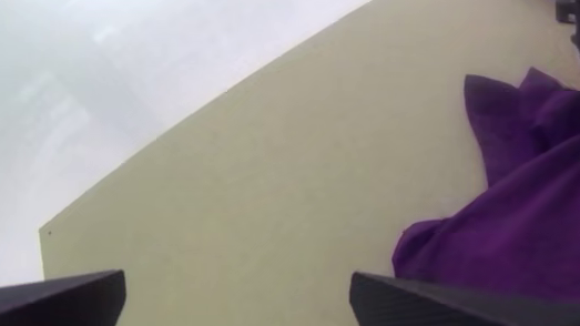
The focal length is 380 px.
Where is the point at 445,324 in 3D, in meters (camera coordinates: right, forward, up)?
(0.031, 0.065, -0.030)

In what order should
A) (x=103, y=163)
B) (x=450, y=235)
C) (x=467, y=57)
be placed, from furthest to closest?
(x=103, y=163), (x=467, y=57), (x=450, y=235)

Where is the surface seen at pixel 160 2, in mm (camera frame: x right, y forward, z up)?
(-192, 529, 251)

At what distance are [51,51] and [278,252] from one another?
0.441 metres

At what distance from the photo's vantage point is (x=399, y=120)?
0.413m

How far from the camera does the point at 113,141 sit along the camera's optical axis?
2.037ft

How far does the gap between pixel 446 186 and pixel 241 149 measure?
239mm

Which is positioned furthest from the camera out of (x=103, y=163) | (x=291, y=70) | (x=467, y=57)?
(x=103, y=163)

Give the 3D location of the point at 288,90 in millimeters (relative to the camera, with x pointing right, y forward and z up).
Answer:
(0, 496, 95)

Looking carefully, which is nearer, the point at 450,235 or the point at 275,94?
the point at 450,235

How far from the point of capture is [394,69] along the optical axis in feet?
1.524

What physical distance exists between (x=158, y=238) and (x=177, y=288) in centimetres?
7.3

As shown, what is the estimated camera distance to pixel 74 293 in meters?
0.071

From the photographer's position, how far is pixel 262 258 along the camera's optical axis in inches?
14.19

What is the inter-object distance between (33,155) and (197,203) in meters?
0.353

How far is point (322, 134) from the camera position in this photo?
1.425 ft

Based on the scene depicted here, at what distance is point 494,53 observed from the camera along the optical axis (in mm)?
432

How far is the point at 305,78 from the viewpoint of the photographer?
0.502 meters

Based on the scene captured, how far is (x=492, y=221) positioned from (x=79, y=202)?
20.53 inches

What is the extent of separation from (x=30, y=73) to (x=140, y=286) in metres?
0.370

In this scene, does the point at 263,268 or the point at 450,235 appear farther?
the point at 263,268

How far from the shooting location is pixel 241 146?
1.509 ft
